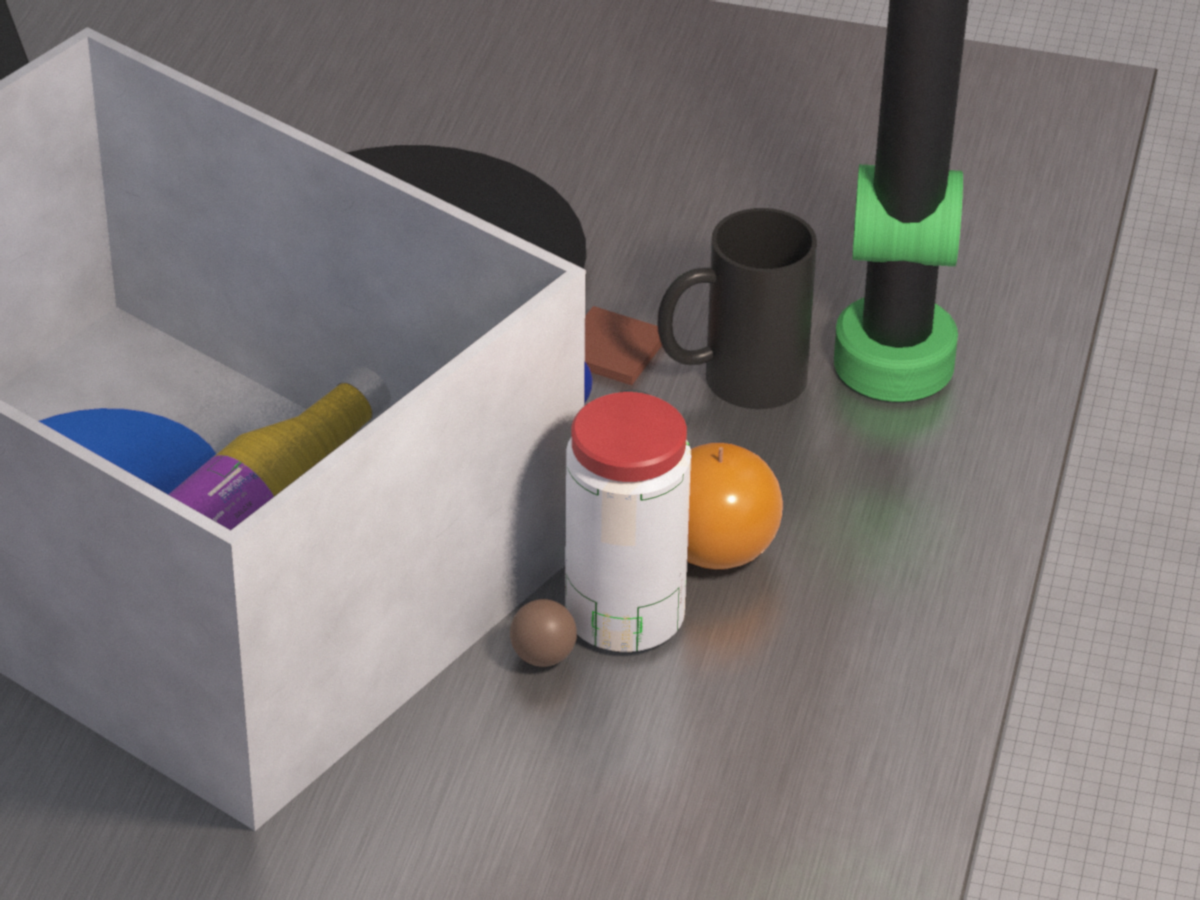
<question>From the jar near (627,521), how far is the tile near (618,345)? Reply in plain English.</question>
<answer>Between the jar near (627,521) and the tile near (618,345), the distance is 0.31 m.</answer>
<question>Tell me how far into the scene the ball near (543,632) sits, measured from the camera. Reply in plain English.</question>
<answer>The camera sees the ball near (543,632) at a depth of 1.96 m.</answer>
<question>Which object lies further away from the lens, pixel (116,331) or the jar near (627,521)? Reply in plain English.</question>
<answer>As for pixel (116,331) and the jar near (627,521), the farther away is pixel (116,331).</answer>
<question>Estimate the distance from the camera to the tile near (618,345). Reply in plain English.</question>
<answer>The camera is separated from the tile near (618,345) by 2.20 m.</answer>
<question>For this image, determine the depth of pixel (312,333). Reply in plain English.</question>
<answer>From where the picture was taken, pixel (312,333) is about 2.11 m away.</answer>
